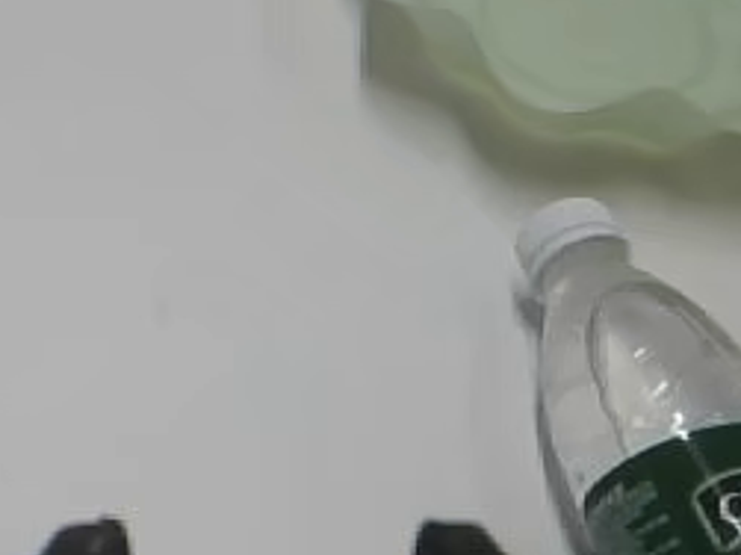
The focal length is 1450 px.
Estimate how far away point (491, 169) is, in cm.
50.7
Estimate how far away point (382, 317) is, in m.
0.460
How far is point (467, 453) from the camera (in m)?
0.426
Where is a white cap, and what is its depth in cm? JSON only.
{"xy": [559, 225], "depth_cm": 45.1}
